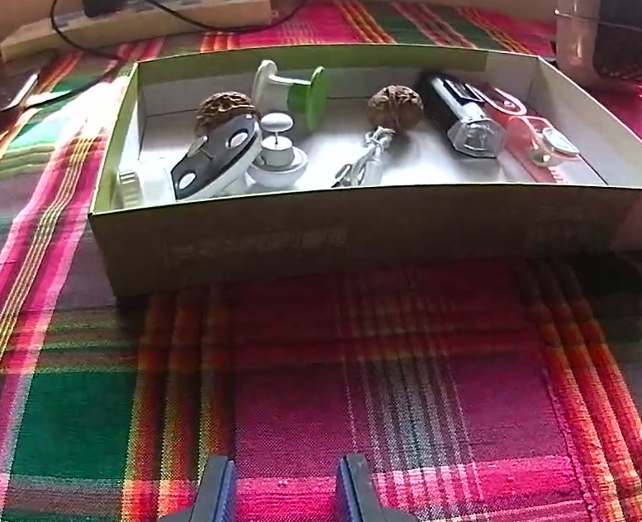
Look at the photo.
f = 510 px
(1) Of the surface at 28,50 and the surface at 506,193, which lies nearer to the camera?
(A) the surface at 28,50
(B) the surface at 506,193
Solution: (B) the surface at 506,193
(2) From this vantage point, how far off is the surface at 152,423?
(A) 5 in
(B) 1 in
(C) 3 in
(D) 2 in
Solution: (A) 5 in
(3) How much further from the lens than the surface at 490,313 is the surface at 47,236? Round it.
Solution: 1 in
